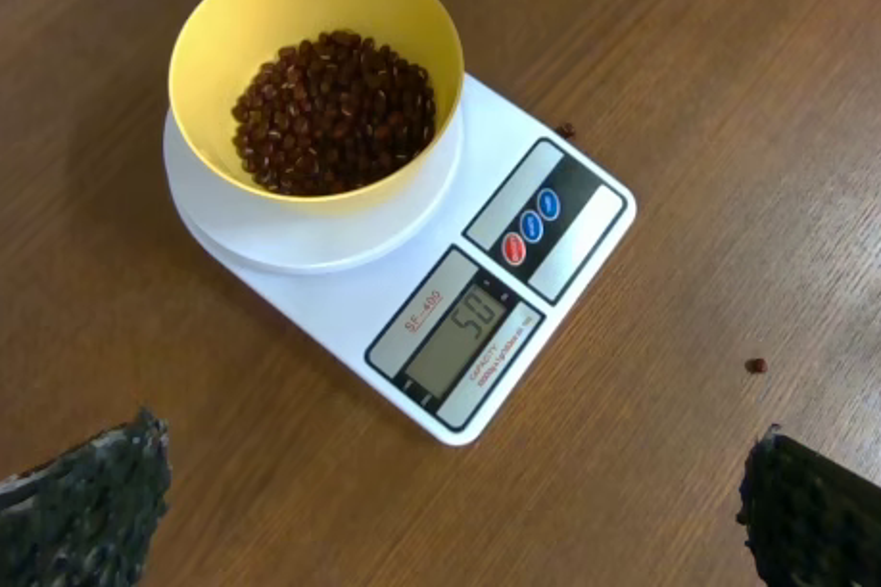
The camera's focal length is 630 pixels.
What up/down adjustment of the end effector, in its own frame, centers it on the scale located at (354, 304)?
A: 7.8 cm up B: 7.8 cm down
B: 7.8 cm down
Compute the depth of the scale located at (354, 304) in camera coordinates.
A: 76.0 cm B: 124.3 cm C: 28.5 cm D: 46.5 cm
C: 28.5 cm
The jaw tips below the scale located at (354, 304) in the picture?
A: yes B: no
A: yes
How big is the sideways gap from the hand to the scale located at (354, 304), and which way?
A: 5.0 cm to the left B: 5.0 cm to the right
A: 5.0 cm to the left
